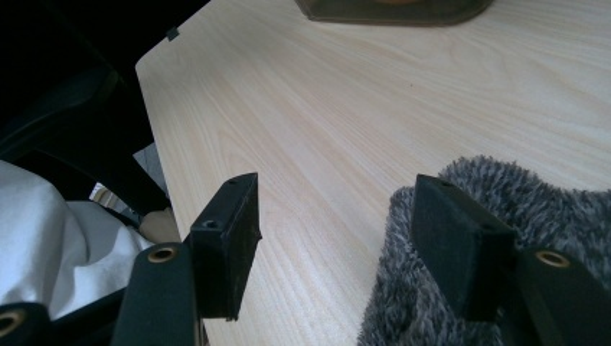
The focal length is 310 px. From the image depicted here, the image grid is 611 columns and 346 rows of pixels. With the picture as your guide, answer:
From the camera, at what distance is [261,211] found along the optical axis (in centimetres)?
22.0

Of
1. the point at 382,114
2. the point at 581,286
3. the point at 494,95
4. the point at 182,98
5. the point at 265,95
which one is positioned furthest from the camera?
the point at 182,98

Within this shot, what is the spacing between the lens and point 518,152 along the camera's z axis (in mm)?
162

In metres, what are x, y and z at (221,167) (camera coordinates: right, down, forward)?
(-0.072, -0.004, 0.269)

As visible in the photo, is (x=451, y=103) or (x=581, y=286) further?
(x=451, y=103)

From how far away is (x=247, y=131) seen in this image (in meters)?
0.281

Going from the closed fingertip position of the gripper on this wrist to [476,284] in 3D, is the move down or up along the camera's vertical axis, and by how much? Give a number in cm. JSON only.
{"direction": "down", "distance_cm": 1.8}

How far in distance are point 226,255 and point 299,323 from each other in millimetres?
114

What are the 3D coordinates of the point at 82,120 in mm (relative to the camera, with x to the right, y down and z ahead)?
(-289, -68, 404)

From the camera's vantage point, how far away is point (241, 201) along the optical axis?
0.084 m

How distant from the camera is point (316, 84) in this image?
27.4 centimetres

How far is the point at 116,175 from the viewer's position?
0.482 meters

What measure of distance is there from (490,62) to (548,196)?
4.73 inches

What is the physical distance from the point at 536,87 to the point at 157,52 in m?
0.547

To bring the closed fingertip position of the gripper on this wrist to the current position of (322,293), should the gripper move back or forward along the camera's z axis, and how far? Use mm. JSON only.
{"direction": "forward", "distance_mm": 55}

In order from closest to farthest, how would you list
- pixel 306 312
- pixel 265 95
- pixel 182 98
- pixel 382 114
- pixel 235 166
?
1. pixel 306 312
2. pixel 382 114
3. pixel 235 166
4. pixel 265 95
5. pixel 182 98

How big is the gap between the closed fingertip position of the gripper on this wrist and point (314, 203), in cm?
9.1

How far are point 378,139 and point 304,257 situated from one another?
91 millimetres

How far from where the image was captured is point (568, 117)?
0.524 ft

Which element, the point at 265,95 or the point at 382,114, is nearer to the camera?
the point at 382,114

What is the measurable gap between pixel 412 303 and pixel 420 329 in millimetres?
28

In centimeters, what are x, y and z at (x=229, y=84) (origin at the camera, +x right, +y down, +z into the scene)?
(-8.3, -9.8, 34.6)

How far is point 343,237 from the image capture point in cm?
18.0

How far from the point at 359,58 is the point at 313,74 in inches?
1.71

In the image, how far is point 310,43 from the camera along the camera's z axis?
1.041 ft

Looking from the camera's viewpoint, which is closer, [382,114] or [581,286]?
[581,286]

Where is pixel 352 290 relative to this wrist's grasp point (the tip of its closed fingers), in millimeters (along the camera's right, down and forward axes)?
(15, 54, 49)
